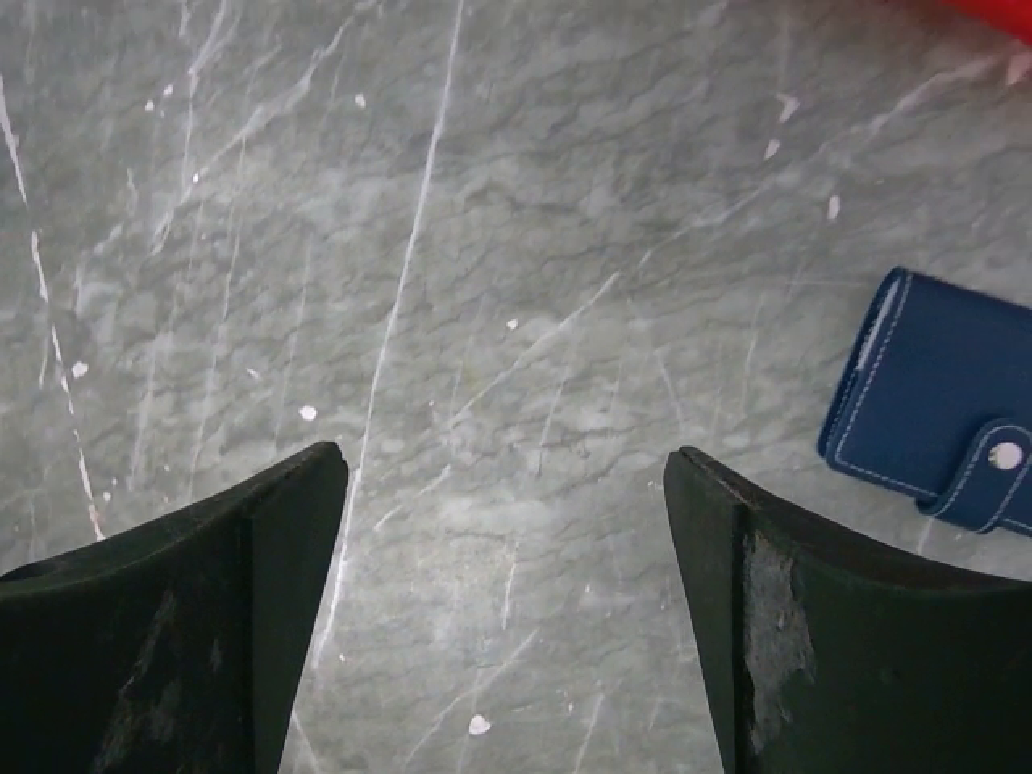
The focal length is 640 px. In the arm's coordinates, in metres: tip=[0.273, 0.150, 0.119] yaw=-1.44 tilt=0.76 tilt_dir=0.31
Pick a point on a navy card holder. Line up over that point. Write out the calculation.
Navy card holder: pixel (929, 418)
Going straight down, the gripper lands at: (565, 388)
Error right in the image ~ 0.130 m
Error up in the image ~ -0.005 m
Image right, in the arm's axes = (cos(yaw), sin(yaw)) = (cos(-1.44), sin(-1.44)) = (0.130, -0.991)
Image up, in the arm's axes = (-sin(yaw), cos(yaw)) = (0.991, 0.130)
Move = error right * image right + error up * image up = 0.130 * (0.130, -0.991) + (-0.005) * (0.991, 0.130) = (0.012, -0.129) m
New position = tip + move = (0.273, 0.150) + (0.012, -0.129) = (0.285, 0.021) m
Length of the move = sqrt(0.012**2 + (-0.129)**2) = 0.130 m
Lined up before moving (within 0.02 m)? 0.130 >= 0.02, so no
